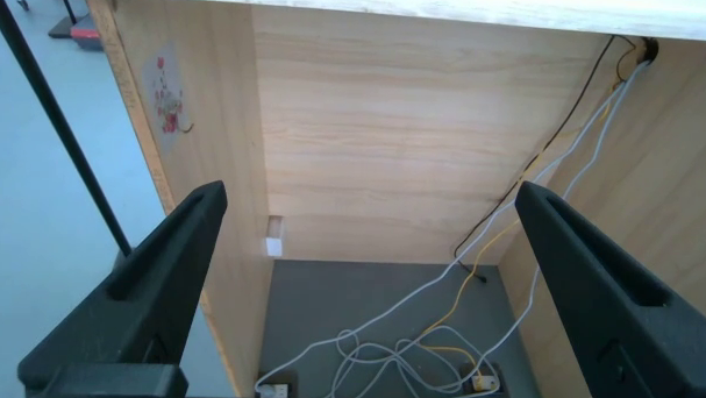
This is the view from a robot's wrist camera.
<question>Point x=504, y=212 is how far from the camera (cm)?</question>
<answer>around 112.1cm</answer>
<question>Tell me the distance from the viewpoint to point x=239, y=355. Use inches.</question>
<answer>around 28.7in</answer>
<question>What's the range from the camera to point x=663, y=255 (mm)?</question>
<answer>around 729mm</answer>
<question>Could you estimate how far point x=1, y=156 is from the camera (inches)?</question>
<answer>around 63.0in</answer>
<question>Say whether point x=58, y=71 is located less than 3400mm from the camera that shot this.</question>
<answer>yep</answer>
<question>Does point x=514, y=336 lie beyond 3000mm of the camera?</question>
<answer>nope</answer>
